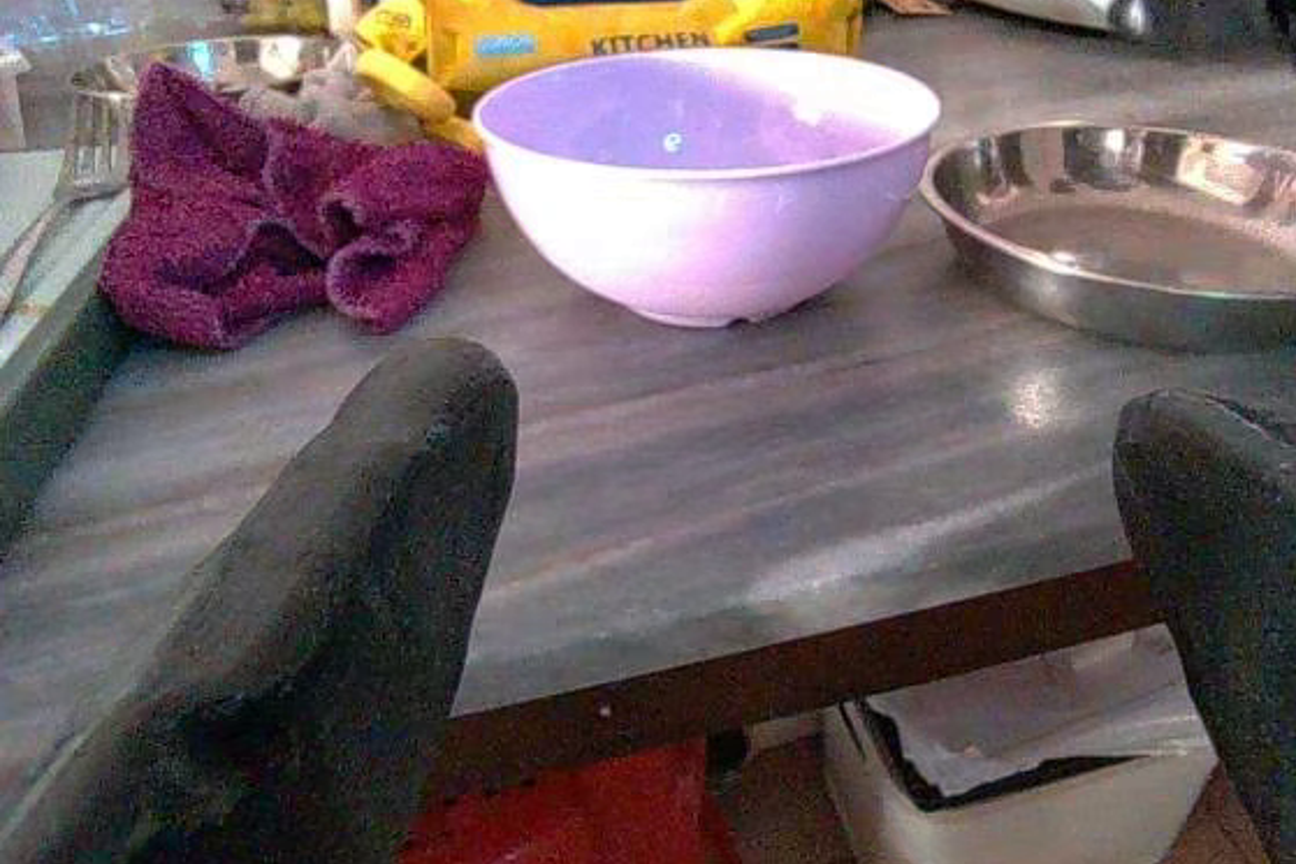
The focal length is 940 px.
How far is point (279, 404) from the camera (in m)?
0.26
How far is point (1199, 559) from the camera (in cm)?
8.7
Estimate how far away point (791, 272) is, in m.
0.27
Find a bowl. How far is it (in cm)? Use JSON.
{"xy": [708, 179], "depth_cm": 24.0}
